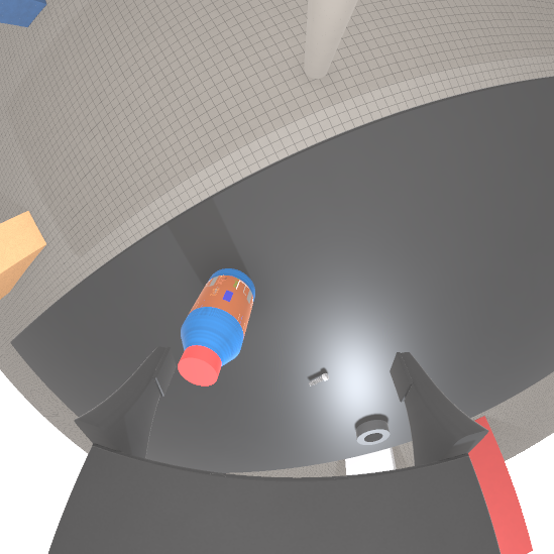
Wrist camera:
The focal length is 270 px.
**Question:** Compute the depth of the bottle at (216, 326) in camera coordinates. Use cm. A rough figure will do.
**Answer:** ~20 centimetres

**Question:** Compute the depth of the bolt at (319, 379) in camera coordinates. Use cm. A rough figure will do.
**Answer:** ~33 centimetres

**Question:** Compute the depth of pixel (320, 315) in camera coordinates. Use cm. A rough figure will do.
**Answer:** ~29 centimetres

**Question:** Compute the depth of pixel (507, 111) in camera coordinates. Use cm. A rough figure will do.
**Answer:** ~16 centimetres

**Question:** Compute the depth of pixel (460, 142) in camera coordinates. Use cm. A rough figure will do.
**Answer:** ~19 centimetres

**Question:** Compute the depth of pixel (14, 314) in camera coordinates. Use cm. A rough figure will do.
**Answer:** ~160 centimetres

